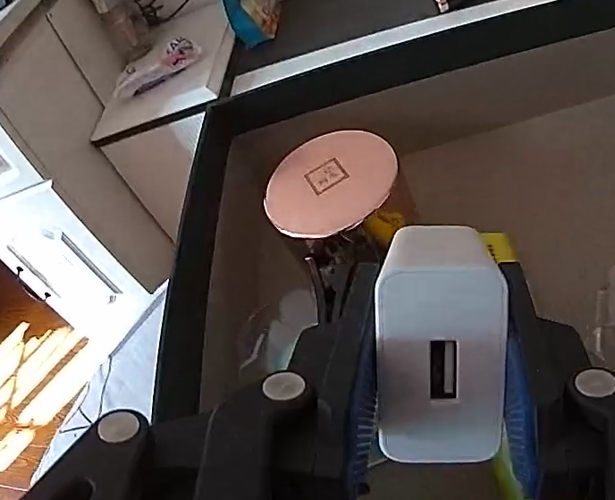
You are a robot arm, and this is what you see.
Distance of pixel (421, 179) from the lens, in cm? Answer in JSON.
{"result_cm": 23.0}
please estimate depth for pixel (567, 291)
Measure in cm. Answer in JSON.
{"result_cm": 17.4}
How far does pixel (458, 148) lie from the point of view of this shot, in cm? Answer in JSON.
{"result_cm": 23.1}
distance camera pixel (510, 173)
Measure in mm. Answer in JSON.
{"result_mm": 214}
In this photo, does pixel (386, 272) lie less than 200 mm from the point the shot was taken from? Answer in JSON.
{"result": true}
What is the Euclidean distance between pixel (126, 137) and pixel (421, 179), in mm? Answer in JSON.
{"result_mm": 904}
